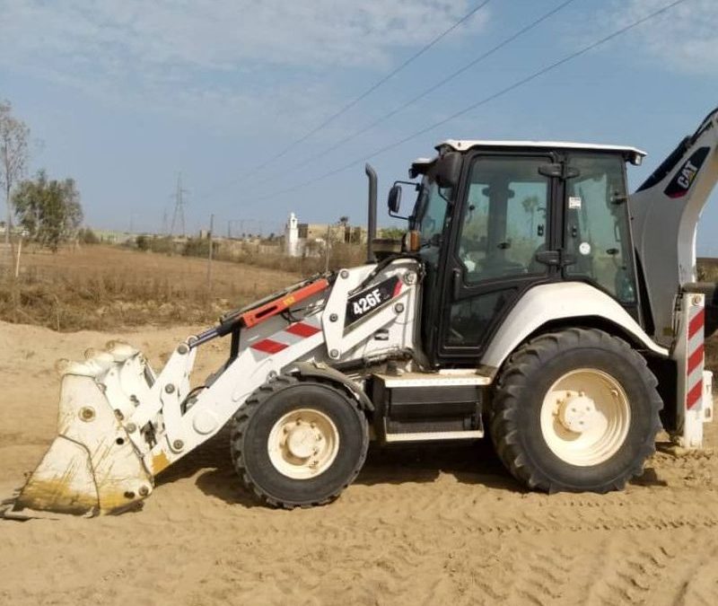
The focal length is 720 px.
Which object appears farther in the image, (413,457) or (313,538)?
(413,457)

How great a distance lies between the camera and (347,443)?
16.0ft

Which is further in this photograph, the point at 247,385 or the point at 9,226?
the point at 9,226

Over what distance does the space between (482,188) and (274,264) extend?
2652 cm

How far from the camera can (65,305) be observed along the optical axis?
14.2 m

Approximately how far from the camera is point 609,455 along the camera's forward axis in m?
5.17

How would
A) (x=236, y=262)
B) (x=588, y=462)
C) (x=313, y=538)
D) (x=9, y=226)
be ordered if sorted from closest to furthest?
(x=313, y=538) → (x=588, y=462) → (x=9, y=226) → (x=236, y=262)

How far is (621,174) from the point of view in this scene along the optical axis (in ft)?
17.8

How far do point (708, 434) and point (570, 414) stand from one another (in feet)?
9.38

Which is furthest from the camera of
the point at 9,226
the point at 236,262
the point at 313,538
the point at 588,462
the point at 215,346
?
the point at 236,262

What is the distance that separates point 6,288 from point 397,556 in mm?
12219

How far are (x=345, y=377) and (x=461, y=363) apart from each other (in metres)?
0.91

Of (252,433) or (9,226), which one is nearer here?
(252,433)

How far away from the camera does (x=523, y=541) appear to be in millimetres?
4316

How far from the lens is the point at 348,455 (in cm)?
488

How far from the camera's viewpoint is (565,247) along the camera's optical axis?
5332mm

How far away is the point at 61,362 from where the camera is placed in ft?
15.8

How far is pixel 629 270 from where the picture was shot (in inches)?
215

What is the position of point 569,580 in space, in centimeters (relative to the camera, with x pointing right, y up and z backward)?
(112, -148, -385)

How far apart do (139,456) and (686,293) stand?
4.07m

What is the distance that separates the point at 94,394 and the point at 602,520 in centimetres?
332

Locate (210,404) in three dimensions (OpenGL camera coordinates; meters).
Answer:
(-1.03, -0.70, -5.02)

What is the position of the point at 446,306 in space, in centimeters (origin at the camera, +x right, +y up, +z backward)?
(64, -3, -529)
